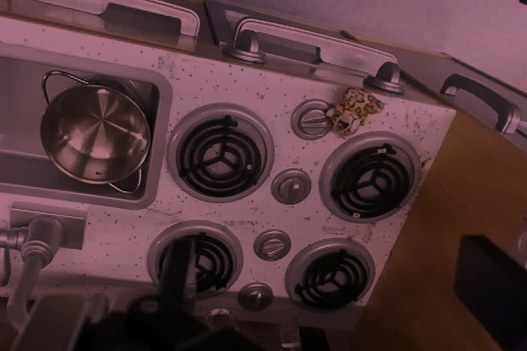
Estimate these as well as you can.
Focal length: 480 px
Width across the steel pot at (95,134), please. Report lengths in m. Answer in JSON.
{"estimate_m": 0.127}
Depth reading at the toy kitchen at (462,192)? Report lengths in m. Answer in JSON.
{"estimate_m": 0.584}
